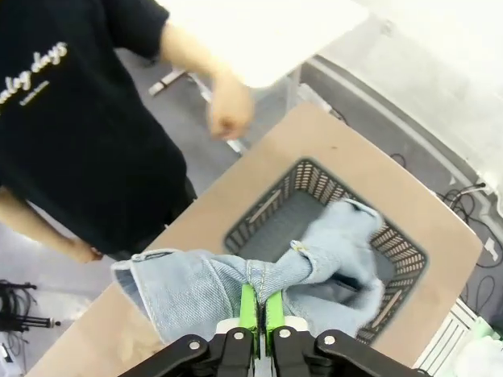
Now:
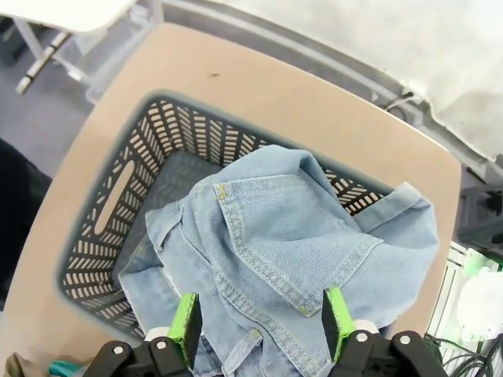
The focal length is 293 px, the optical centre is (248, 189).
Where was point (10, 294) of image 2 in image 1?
[156, 243]
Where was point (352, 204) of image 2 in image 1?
[394, 247]
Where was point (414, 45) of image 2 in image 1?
[495, 142]
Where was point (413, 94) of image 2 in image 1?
[485, 185]
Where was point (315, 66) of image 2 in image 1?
[409, 143]
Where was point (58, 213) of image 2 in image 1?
[214, 204]
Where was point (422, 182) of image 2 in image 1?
[448, 251]
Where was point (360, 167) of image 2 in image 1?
[408, 230]
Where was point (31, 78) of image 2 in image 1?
[165, 85]
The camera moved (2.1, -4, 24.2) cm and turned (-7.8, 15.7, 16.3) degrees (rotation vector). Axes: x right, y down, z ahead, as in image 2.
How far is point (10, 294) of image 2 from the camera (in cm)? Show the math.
In image 1: (156, 243)
Lens distortion: too large to triangulate
Depth: about 29.8 cm
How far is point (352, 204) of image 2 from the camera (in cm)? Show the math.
In image 1: (394, 247)
Lens distortion: too large to triangulate
Depth: about 31.2 cm
